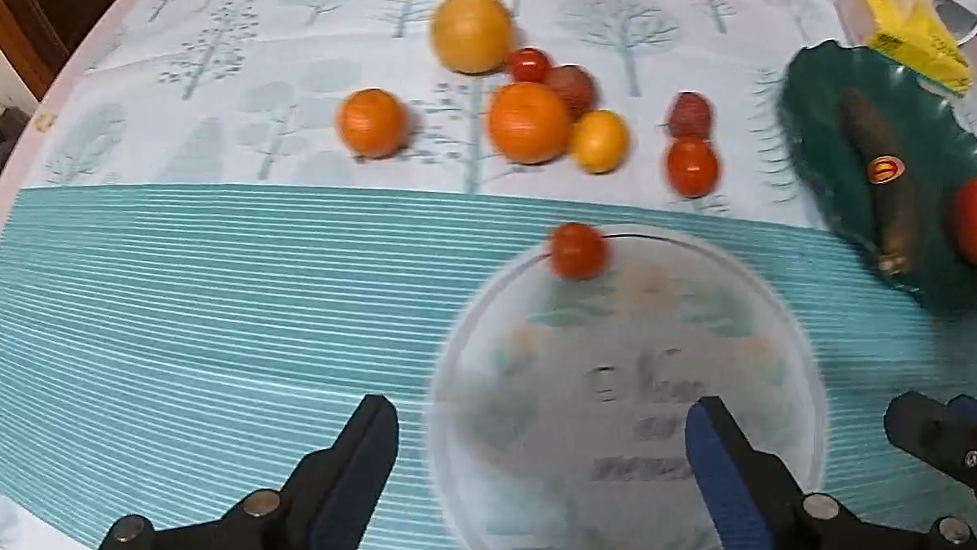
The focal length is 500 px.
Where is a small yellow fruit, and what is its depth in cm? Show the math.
Position in the image: (599, 141)
Opposite edges: (571, 141), (629, 141)
Span in the image = 629 − 571 = 58 px
Physical span ≈ 3.1 cm
Depth = focal length × physical span ÷ span in the image = 500 × 3.1 ÷ 58 = 26.7 cm
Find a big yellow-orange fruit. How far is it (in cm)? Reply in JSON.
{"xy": [473, 24], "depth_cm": 26.8}
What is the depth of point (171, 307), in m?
0.224
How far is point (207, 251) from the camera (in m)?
0.240
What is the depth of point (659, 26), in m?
0.344
